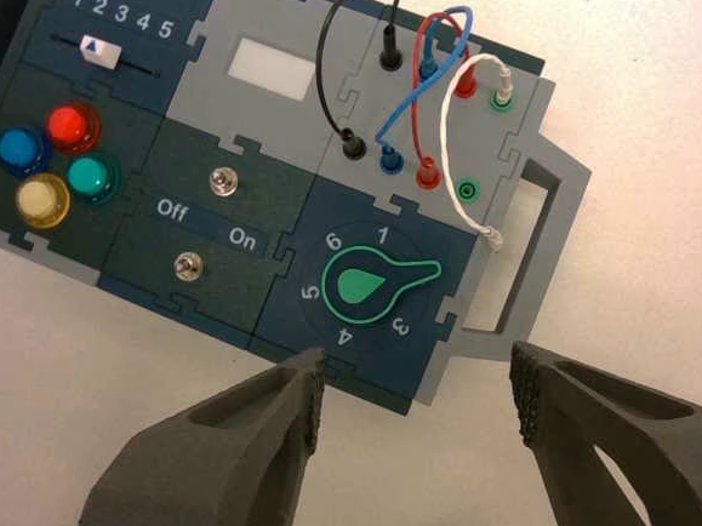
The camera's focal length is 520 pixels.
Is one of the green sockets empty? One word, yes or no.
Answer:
Yes
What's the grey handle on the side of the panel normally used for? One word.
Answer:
Carrying
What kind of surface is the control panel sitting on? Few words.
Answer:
Plain off-white surface
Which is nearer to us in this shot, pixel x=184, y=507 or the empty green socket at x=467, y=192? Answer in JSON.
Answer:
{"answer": "pixel x=184, y=507"}
